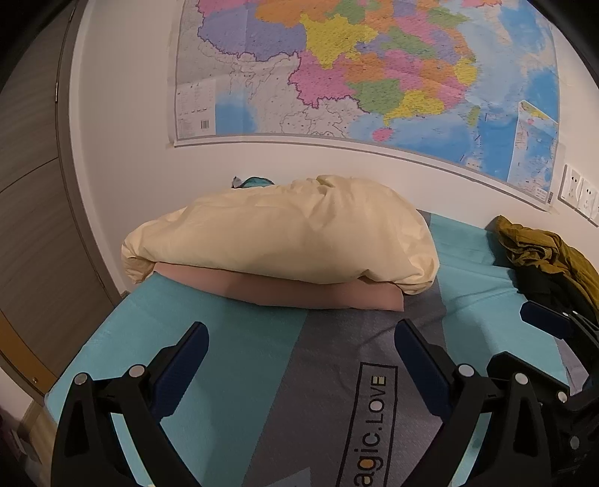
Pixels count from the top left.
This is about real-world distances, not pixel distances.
(1) Work out how far the spot at pixel <222, 286> is from the spot at pixel <353, 327>.
Solution: The 3D distance between the spot at pixel <222, 286> and the spot at pixel <353, 327> comes to 147 millimetres.
(2) I want to know how far the spot at pixel <314, 385> is from the camera.
Solution: The distance between the lens and the spot at pixel <314, 385> is 173 millimetres.
(3) How far are the spot at pixel <314, 385> and the spot at pixel <461, 121> from each other?
Solution: The real-world distance between the spot at pixel <314, 385> and the spot at pixel <461, 121> is approximately 446 millimetres.
(4) Please tell me the depth of the spot at pixel <222, 286> as seen from the camera.
Solution: The range from the camera to the spot at pixel <222, 286> is 244 millimetres.
(5) How far is the spot at pixel <448, 126> from me, looking through this camera?
Solution: In this image, the depth of the spot at pixel <448, 126> is roughly 289 millimetres.
